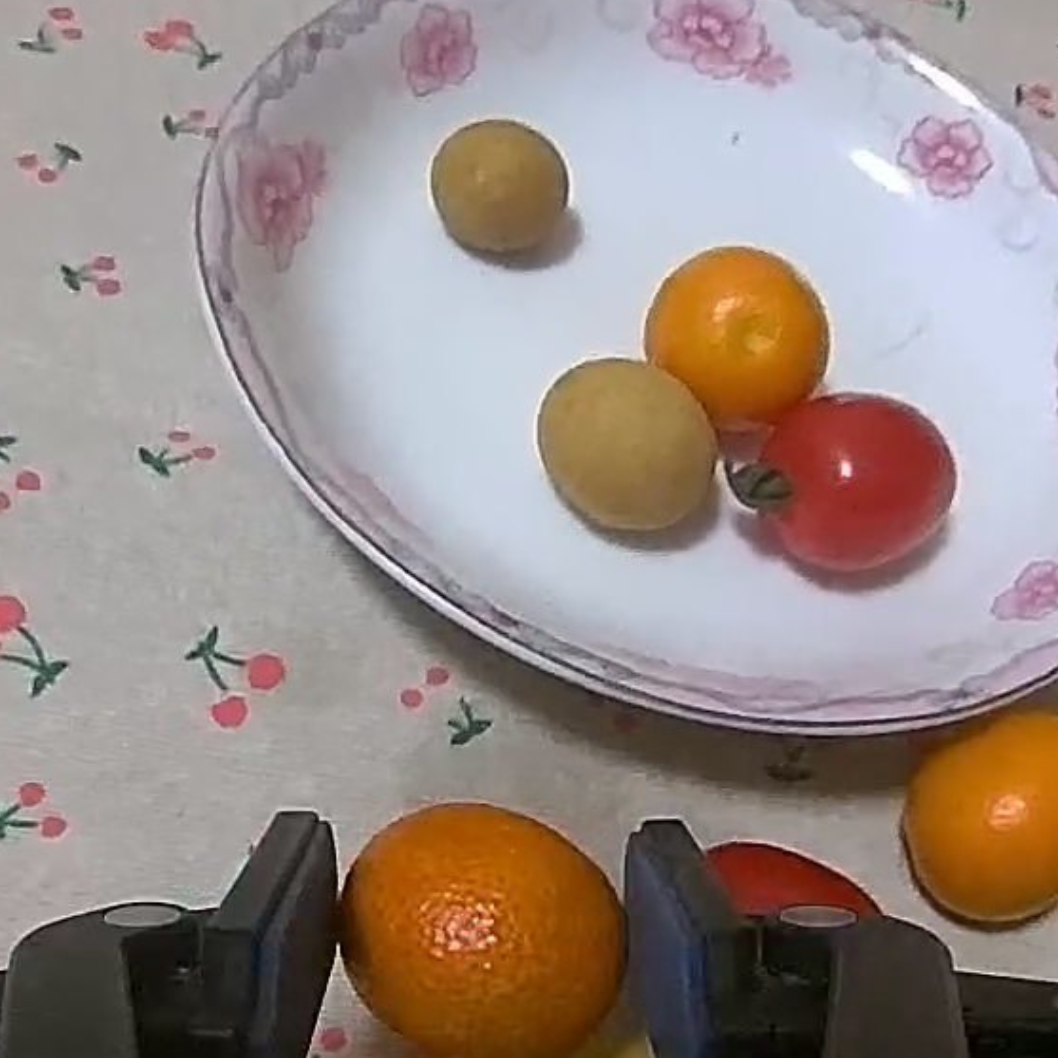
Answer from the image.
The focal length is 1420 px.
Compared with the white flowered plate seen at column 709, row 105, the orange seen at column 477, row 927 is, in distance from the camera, closer.
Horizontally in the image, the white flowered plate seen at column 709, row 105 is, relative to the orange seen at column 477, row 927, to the right.
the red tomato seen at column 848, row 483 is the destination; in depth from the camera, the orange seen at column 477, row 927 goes farther
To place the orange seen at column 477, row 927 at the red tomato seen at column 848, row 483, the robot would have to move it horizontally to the right in the image.
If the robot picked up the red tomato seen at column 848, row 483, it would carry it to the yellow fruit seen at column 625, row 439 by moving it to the left in the frame.
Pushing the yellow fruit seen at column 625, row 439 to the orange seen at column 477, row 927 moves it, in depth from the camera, closer
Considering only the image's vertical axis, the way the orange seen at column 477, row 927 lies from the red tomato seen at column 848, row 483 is down.
